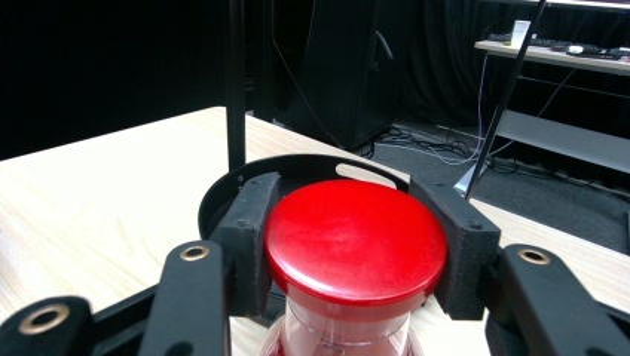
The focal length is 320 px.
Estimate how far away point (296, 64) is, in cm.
177.4
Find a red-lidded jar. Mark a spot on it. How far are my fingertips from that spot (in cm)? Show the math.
Where the fingertips would meet: pixel (340, 196), depth: about 11.2 cm
Red-lidded jar: pixel (355, 241), depth: about 7.5 cm
Ahead = object depth - fingertip depth = 7.5 - 11.2 = -3.7 cm
Right of the fingertips: about 0.1 cm
Down from the fingertips: about 0.8 cm
Total distance = sqrt(ahead^2 + right^2 + down^2) = sqrt((-3.7)^2 + 0.1^2 + 0.8^2) = 3.8 cm
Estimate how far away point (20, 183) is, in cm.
40.2
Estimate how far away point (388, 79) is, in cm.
186.9
